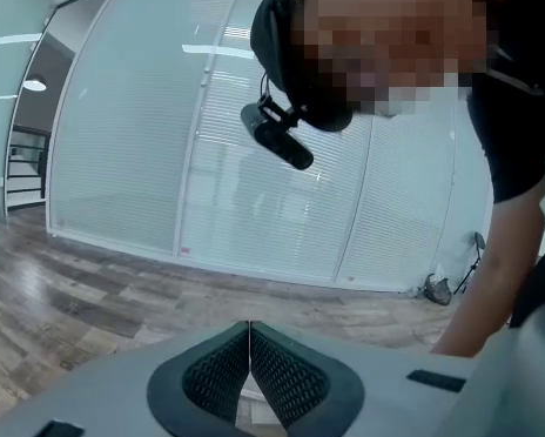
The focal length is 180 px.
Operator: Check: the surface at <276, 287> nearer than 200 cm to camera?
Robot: yes
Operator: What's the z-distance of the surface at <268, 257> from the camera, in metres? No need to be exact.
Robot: 1.07
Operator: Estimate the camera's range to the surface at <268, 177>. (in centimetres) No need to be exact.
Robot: 100
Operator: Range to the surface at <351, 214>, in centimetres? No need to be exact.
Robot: 113
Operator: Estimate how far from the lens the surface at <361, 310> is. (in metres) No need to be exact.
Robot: 0.92
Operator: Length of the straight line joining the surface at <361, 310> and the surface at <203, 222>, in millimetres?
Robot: 1047
